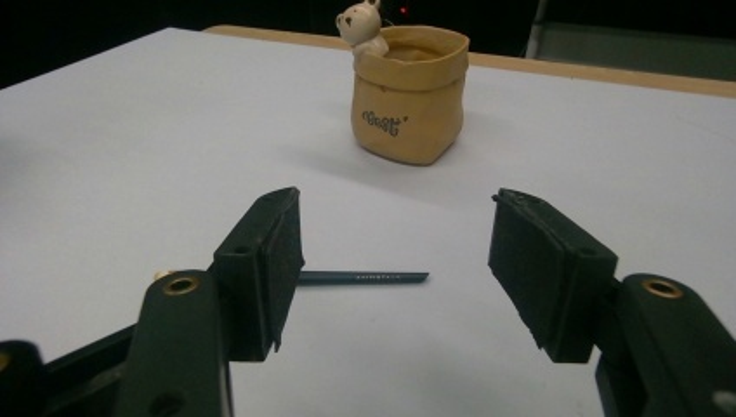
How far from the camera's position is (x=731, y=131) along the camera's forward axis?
0.935 ft

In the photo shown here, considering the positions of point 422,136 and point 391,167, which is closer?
point 422,136

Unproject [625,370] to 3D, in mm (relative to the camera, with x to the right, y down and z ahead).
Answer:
(46, 29, 67)

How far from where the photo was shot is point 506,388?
0.155 meters

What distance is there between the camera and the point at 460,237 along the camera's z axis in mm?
222

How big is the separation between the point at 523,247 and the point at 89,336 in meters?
0.209

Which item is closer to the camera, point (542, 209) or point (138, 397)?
point (138, 397)

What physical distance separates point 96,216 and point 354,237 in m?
0.183

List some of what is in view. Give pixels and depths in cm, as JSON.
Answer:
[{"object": "pencil", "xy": [365, 278], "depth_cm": 19.9}, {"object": "cup", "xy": [408, 92], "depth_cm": 23.9}]

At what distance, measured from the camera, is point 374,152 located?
11.30 inches

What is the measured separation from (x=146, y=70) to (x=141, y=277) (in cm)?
36.2

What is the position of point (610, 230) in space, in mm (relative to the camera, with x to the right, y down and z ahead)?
(140, 13, 216)

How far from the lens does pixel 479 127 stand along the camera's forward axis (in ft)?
1.026

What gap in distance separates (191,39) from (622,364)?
633 millimetres

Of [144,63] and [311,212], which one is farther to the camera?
[144,63]

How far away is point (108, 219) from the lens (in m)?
0.256

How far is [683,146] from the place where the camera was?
27.3 cm

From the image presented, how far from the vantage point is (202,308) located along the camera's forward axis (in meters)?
0.065
